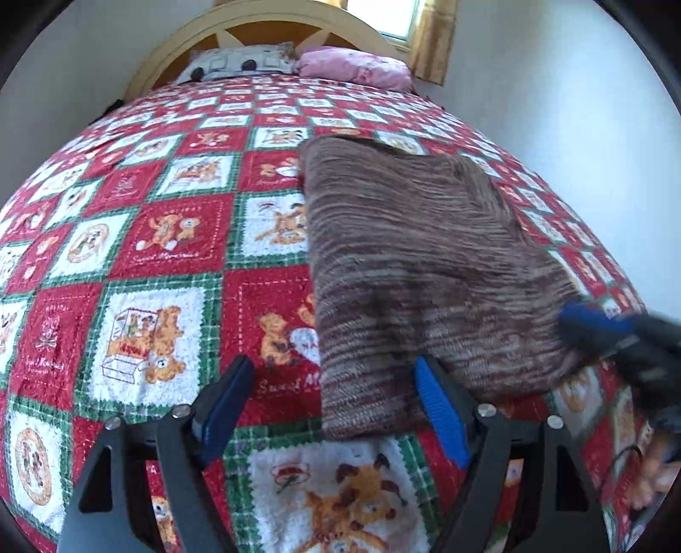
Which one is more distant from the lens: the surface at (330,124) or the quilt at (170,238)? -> the surface at (330,124)
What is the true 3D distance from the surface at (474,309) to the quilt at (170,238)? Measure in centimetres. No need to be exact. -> roughly 20 centimetres
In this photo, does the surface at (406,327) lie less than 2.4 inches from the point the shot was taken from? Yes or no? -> no
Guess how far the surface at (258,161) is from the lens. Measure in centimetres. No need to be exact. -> roughly 24 centimetres
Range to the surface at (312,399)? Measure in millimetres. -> roughly 108 millimetres
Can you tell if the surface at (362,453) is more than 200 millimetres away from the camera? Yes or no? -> no
